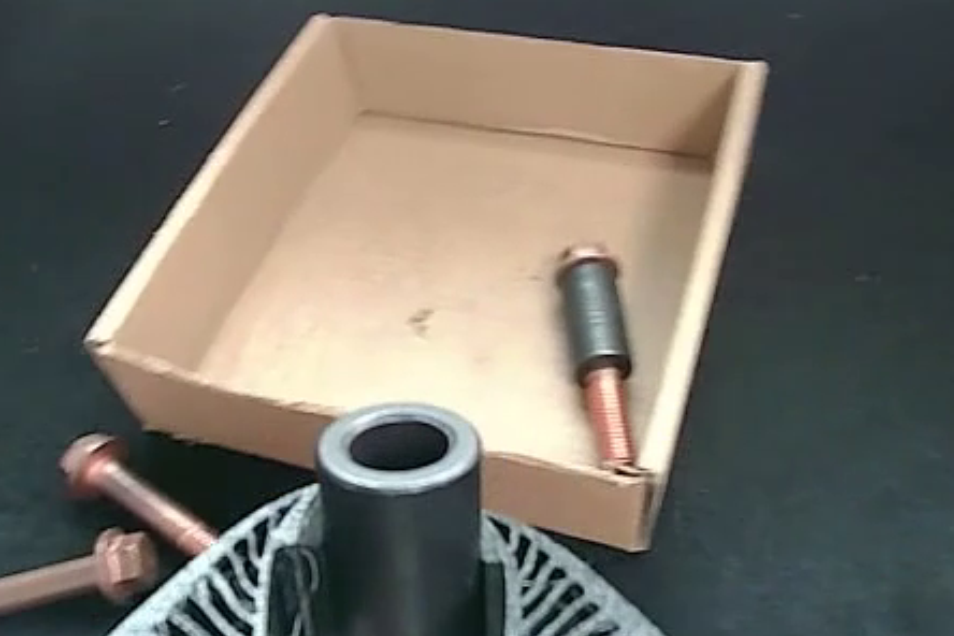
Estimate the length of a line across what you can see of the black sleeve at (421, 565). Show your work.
True size ~ 2.0 cm
Endpoints: (321, 565), (484, 565)
Size in the image = 484 - 321 = 163 px
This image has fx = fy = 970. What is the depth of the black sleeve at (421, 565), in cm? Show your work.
Depth = focal length * true size / size in the image = 970 * 2.0 / 163 = 11.9 cm
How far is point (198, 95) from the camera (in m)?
0.393
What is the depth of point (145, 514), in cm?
27.0
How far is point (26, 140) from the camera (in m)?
0.393
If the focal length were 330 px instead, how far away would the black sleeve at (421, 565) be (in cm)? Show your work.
Depth = focal length * true size / size in the image = 330 * 2.0 / 163 = 4.0 cm
